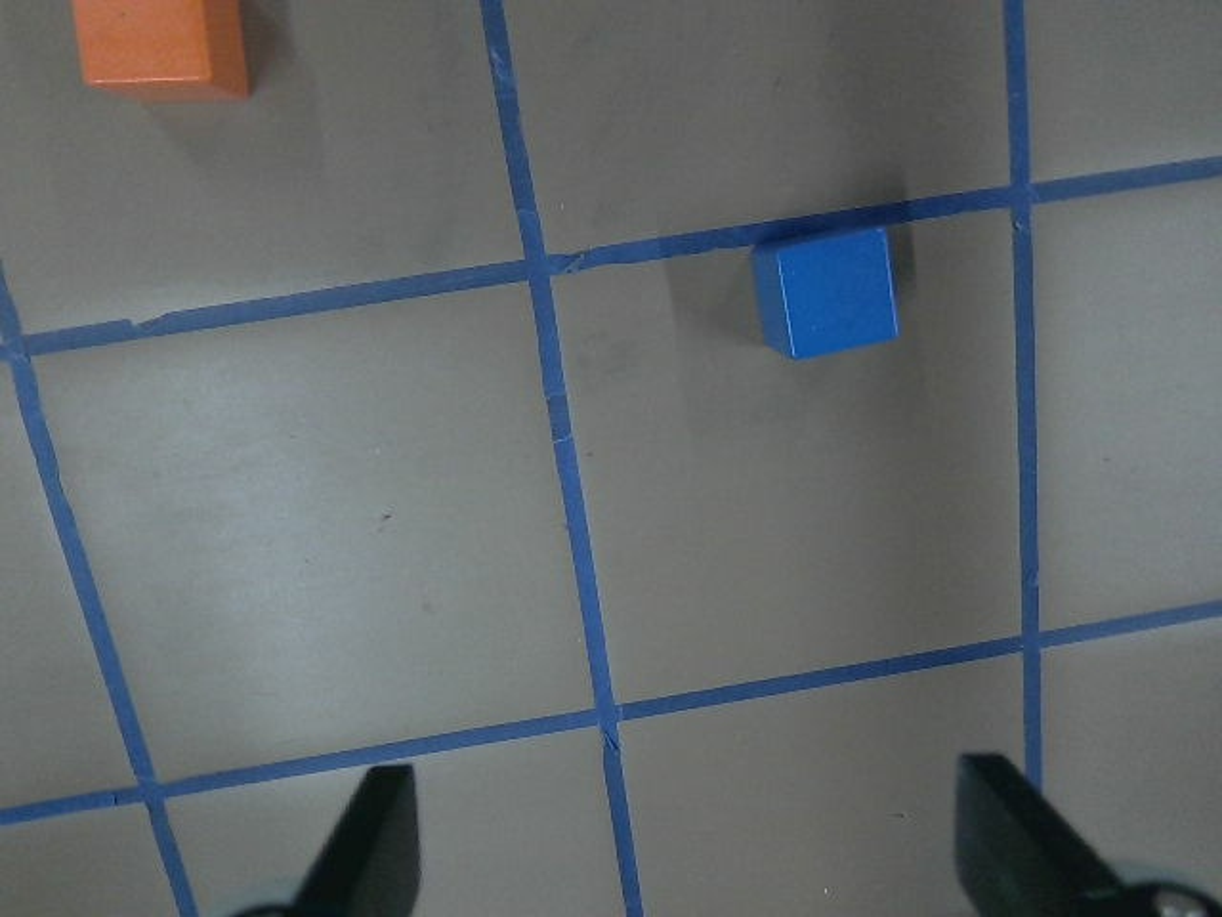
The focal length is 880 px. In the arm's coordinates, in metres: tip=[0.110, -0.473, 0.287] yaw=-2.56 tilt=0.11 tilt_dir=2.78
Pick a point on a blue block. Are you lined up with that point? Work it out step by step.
Blue block: pixel (825, 291)
Spot straight below the gripper: (602, 471)
Offset right in the image ≈ 0.095 m
Offset up in the image ≈ 0.087 m
Image right, in the arm's axes = (cos(yaw), sin(yaw)) = (cos(-2.56), sin(-2.56)) = (-0.836, -0.549)
Image up, in the arm's axes = (-sin(yaw), cos(yaw)) = (0.549, -0.836)
Move = offset right × image right + offset up × image up = 0.095 × (-0.836, -0.549) + 0.087 × (0.549, -0.836) = (-0.032, -0.125) m
New position = tip + move = (0.110, -0.473) + (-0.032, -0.125) = (0.078, -0.598) m
Distance to move = √((-0.032)² + (-0.125)²) = 0.129 m
Lined up (within 0.02 m)? 0.129 ≥ 0.02, so no
